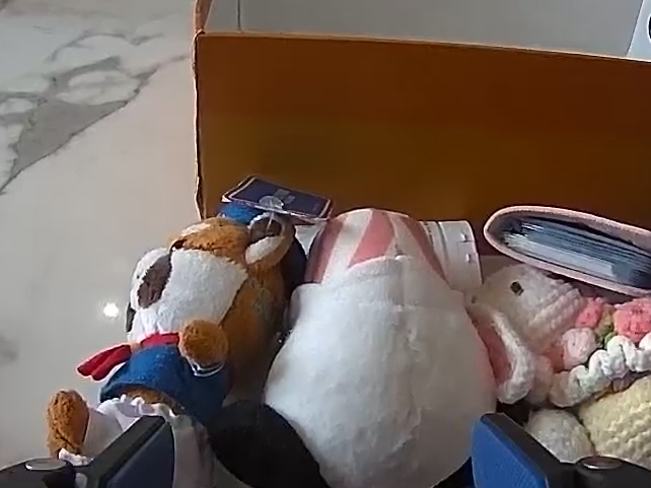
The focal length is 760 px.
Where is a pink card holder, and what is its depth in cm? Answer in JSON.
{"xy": [626, 261], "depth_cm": 26.5}
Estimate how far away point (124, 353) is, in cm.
26.2
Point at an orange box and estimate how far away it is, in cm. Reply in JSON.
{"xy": [401, 46], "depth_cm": 29.0}
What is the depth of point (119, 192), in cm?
39.3
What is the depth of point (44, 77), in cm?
47.2
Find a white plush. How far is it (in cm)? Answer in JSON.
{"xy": [383, 379], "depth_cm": 23.8}
